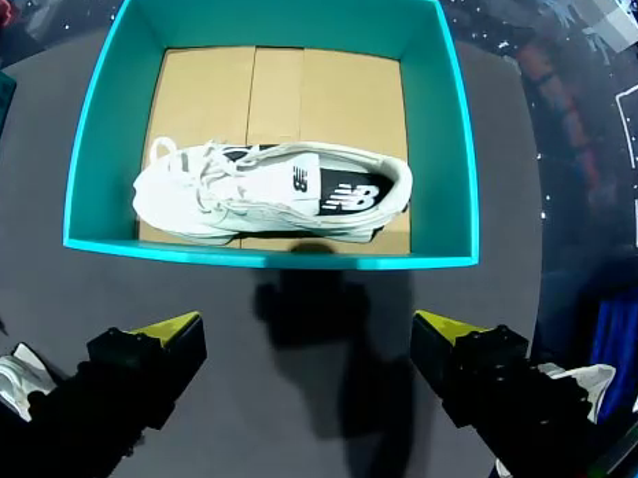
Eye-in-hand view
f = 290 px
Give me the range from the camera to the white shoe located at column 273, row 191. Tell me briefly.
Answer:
The depth of the white shoe located at column 273, row 191 is 242 millimetres.
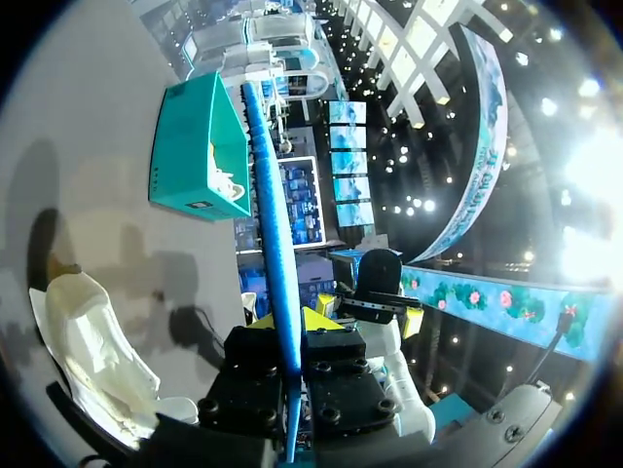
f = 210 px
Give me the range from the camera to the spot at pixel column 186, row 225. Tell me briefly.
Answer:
The depth of the spot at pixel column 186, row 225 is 477 millimetres.
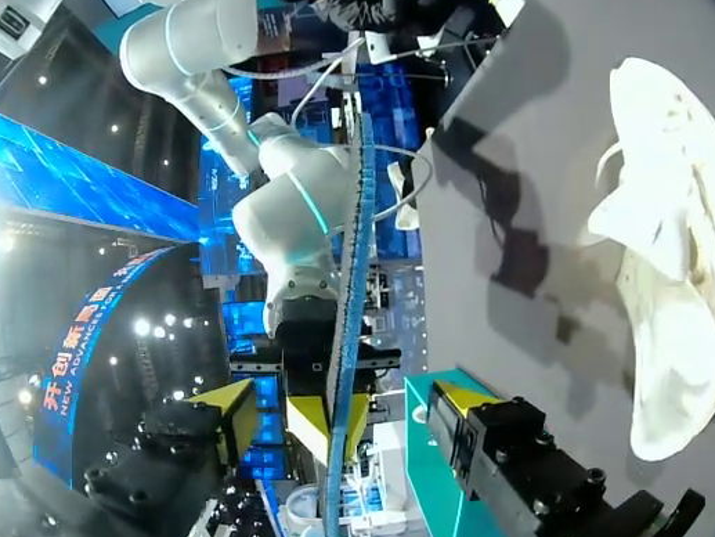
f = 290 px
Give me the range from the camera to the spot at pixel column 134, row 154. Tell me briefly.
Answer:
The depth of the spot at pixel column 134, row 154 is 3633 millimetres.
